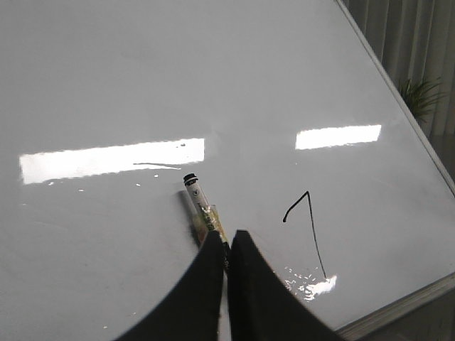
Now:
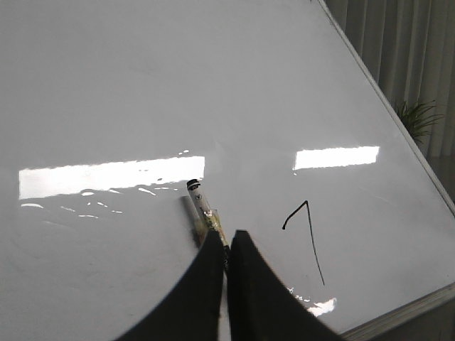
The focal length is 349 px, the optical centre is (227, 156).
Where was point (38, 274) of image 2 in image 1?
[31, 277]
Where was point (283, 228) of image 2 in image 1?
[283, 221]
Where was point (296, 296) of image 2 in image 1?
[296, 291]
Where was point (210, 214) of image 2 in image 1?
[208, 210]
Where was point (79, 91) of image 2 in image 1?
[69, 82]
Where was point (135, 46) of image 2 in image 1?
[127, 32]
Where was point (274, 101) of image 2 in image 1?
[274, 87]
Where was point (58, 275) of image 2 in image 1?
[52, 277]
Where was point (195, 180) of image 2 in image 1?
[193, 175]
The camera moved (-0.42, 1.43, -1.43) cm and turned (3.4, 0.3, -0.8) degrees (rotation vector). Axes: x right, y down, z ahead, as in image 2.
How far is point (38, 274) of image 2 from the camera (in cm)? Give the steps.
In image 1: (31, 277)
Lens distortion: small
With the camera's turn undone = (31, 277) rotated by (-3.4, -0.3, 0.8) degrees = (22, 298)
Parallax in y = 298 - 274 = 24 px
Pixels from centre = 298 - 156 = 142 px
Depth = (focal length · move down - pixels from centre · move ahead) / parallax = (349 · 1.43 - 142 · (-1.43)) / 24 = (499.07 - (-203.06)) / 24 = 702.13 / 24 = 29.3 cm
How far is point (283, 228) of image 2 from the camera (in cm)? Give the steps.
In image 1: (283, 221)
Lens distortion: small
With the camera's turn undone = (283, 221) rotated by (-3.4, -0.3, 0.8) degrees = (281, 243)
Parallax in y = 243 - 228 = 15 px
Pixels from centre = 243 - 156 = 87 px
Depth = (focal length · move down - pixels from centre · move ahead) / parallax = (349 · 1.43 - 87 · (-1.43)) / 15 = (499.07 - (-124.41)) / 15 = 623.48 / 15 = 41.6 cm
